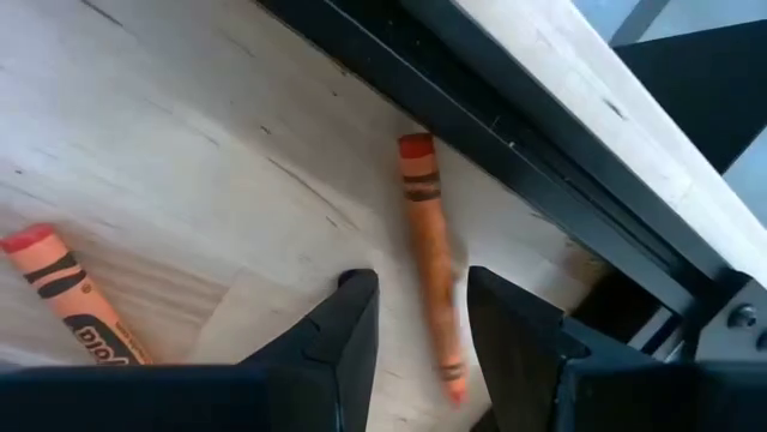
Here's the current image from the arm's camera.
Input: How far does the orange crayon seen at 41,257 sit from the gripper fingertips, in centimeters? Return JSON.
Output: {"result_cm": 8.9}
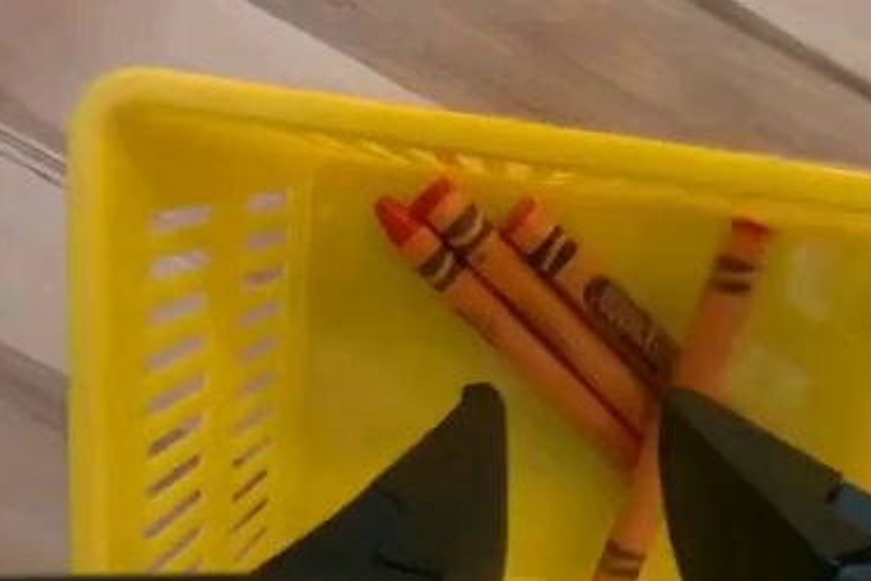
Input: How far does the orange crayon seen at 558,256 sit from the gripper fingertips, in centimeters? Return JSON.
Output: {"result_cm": 4.4}
